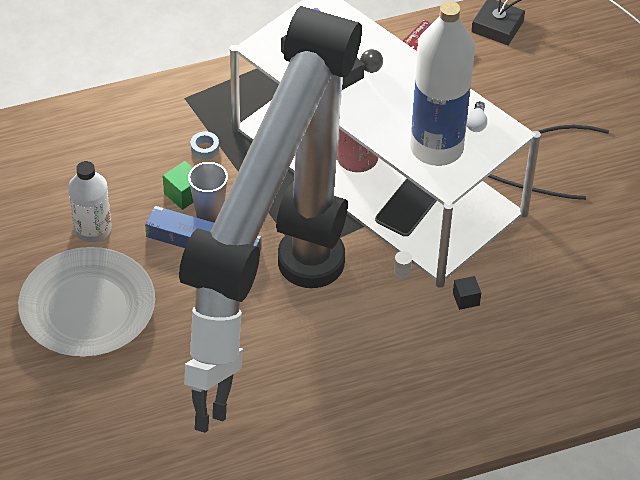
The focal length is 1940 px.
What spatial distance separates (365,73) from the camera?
10.648 ft

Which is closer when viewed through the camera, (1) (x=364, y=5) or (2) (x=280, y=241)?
(2) (x=280, y=241)

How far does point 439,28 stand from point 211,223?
22.60 inches

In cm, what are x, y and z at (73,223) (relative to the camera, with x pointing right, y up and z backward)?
(-41.5, 2.8, -326.3)

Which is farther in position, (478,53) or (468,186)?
(478,53)

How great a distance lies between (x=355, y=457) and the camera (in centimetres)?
301.5

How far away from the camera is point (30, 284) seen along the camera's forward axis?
3190 millimetres

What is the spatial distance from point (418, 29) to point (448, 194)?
576mm

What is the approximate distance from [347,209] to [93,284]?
44.0 cm

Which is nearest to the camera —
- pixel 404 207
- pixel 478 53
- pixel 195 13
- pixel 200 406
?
pixel 200 406

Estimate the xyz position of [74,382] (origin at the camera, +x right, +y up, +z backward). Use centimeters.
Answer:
(-39.2, -22.8, -309.4)

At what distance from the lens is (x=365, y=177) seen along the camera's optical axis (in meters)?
3.36

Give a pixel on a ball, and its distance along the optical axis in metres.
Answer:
(372, 60), 3.216 metres

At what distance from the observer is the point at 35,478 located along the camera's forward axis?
117.39 inches

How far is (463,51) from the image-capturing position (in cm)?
293.8

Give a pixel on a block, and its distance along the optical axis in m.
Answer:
[178, 185], 3.290 m

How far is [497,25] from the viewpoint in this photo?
3567mm

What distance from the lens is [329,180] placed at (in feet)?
10.05

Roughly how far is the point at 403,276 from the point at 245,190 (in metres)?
0.49
